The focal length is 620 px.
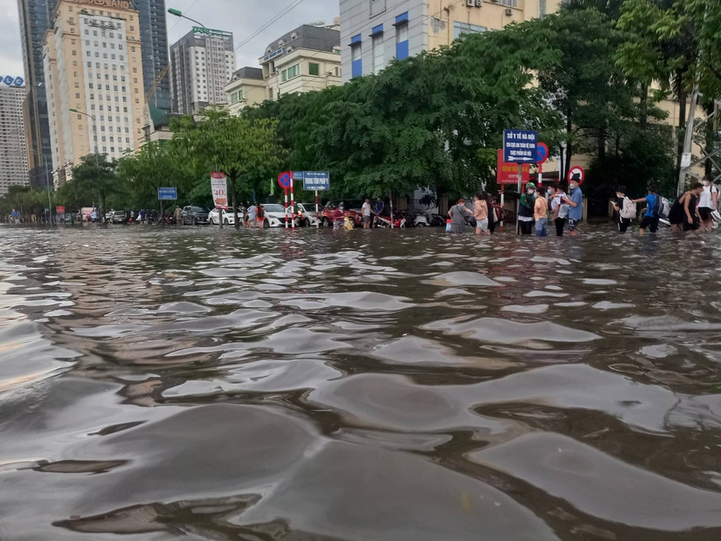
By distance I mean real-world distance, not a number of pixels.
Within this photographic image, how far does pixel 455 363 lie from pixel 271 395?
1022mm

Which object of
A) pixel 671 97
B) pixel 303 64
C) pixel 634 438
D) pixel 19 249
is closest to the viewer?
pixel 634 438

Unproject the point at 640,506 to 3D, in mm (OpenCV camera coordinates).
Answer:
(755, 637, 1636)

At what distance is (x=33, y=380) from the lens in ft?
10.2

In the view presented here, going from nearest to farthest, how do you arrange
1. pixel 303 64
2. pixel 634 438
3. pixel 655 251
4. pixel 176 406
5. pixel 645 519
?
pixel 645 519, pixel 634 438, pixel 176 406, pixel 655 251, pixel 303 64

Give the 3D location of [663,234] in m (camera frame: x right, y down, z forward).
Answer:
(8.07, -0.95, 16.30)

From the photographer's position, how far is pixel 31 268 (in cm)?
1015

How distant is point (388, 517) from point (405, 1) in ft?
146

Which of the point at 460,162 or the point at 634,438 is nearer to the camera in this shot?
the point at 634,438

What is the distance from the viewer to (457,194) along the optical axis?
98.1 feet

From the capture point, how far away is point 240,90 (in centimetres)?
7146

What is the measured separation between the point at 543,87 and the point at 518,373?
29.4 meters

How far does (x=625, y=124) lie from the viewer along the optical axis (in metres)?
29.8

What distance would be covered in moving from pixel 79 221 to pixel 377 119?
63.0m

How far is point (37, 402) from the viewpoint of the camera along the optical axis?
8.99 feet

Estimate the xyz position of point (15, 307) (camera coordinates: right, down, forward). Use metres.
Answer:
(-3.18, 0.34, 5.81)

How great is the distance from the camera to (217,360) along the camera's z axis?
11.2ft

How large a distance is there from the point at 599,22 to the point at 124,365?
30191mm

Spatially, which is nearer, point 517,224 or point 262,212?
point 517,224

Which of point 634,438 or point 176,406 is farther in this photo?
point 176,406

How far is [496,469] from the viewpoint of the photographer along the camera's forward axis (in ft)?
6.19

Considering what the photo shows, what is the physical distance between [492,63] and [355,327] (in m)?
28.0

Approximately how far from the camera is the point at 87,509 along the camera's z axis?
1709mm
